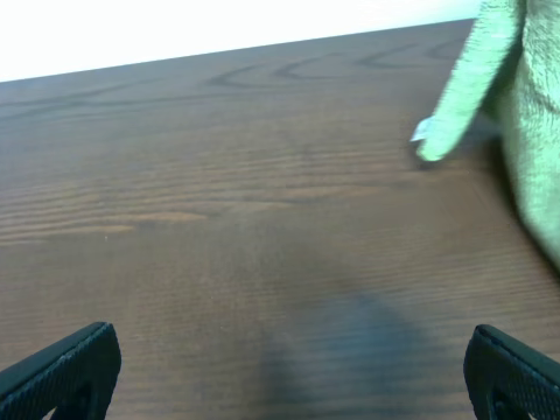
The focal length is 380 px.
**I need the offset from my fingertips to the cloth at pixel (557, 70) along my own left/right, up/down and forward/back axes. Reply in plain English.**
The end effector reaches the cloth with its fingertips after moving 0.164 m right, 0.048 m up and 0.173 m forward.

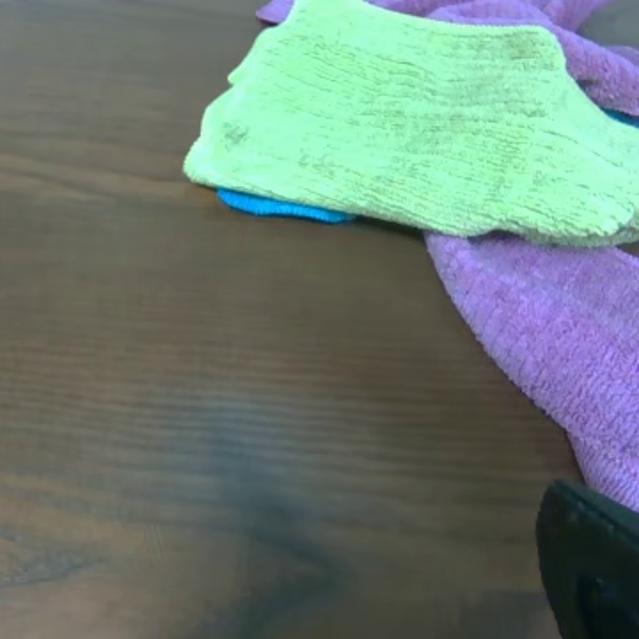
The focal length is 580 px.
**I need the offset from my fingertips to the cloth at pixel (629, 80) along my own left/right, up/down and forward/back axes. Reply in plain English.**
The end effector reaches the cloth at pixel (629, 80) with its fingertips after moving 0.206 m right, 0.059 m up and 0.268 m forward.

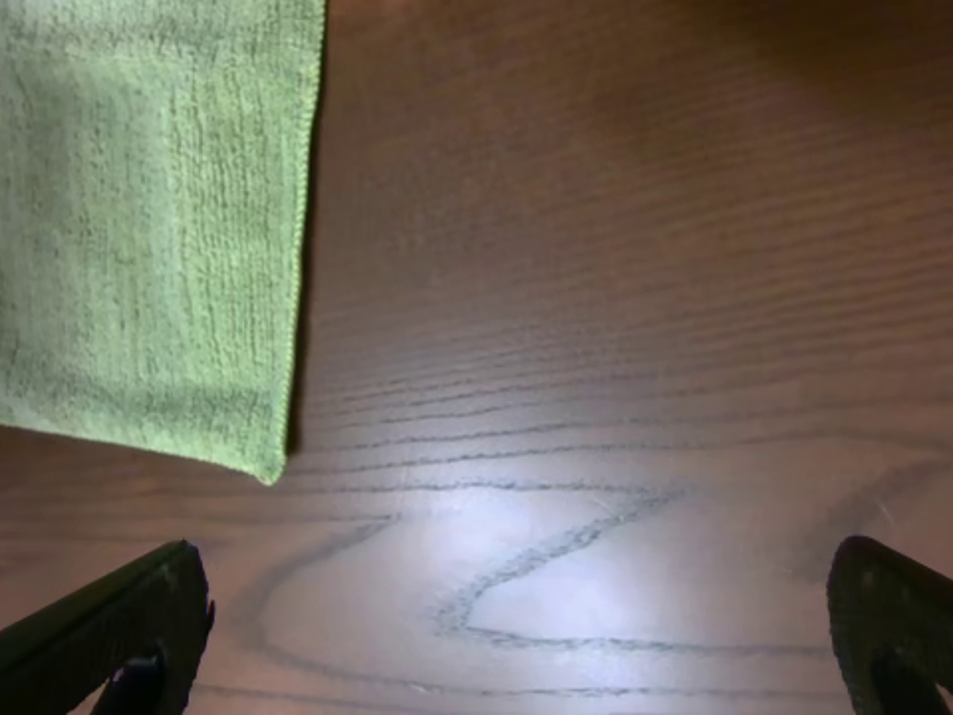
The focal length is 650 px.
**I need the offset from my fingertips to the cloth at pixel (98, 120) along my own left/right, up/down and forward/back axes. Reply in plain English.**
The end effector reaches the cloth with its fingertips after moving 0.157 m left, 0.052 m up and 0.184 m forward.

